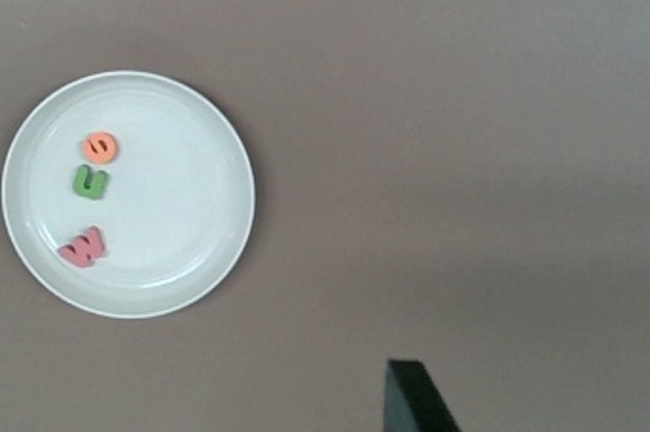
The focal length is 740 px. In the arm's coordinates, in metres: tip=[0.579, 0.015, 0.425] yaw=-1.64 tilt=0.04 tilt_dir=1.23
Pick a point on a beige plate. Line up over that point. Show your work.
Beige plate: pixel (182, 182)
Where the gripper would land: (227, 131)
Error right in the picture ≈ -0.037 m
Error up in the picture ≈ -0.044 m
Picture right, in the arm's axes = (cos(yaw), sin(yaw)) = (cos(-1.64), sin(-1.64)) = (-0.069, -0.998)
Picture up, in the arm's axes = (-sin(yaw), cos(yaw)) = (0.998, -0.069)
Move = error right × picture right + error up × picture up = -0.037 × (-0.069, -0.998) + (-0.044) × (0.998, -0.069) = (-0.041, 0.040) m
New position = tip + move = (0.579, 0.015) + (-0.041, 0.040) = (0.538, 0.055) m
Length of the move = √((-0.041)² + 0.040²) = 0.057 m
Lined up already (within 0.02 m)? 0.057 ≥ 0.02, so no
